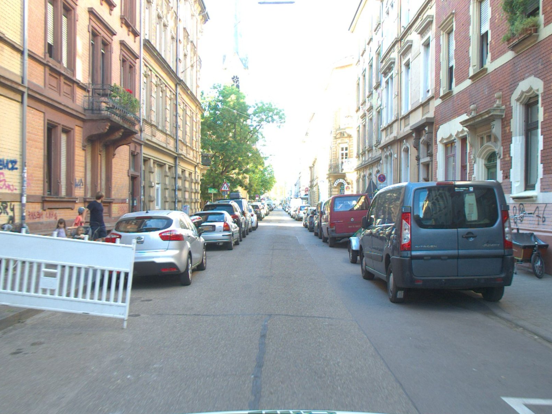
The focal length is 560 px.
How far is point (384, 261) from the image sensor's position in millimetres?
9830

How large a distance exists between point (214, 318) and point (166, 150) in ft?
73.5

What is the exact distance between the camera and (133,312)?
820 cm

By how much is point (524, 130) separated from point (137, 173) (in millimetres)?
15560

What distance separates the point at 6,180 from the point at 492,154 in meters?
12.9

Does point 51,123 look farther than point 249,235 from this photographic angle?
No

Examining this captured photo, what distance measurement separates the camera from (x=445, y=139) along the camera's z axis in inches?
796

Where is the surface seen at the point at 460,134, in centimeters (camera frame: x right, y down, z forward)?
(608, -230, 1855)

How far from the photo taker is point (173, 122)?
32.3 m

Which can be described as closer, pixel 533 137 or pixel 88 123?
pixel 533 137

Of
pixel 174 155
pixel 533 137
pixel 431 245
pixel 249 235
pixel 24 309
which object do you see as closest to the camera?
pixel 24 309

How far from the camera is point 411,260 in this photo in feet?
28.3

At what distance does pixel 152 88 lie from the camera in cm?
2655

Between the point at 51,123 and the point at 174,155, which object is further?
the point at 174,155

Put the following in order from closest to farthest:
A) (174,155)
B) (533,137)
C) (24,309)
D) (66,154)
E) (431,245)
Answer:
(24,309) → (431,245) → (533,137) → (66,154) → (174,155)

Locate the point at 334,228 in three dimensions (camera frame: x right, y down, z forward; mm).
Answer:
(2228, 800, 21380)

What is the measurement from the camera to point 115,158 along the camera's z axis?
807 inches

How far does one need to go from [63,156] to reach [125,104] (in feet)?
9.70

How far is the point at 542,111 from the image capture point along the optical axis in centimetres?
1262

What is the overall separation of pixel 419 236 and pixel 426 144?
50.4ft

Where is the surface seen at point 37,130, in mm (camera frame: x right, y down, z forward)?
(-6028, -1845, 13954)

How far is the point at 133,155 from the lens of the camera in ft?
79.3

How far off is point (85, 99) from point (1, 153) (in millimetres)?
5526
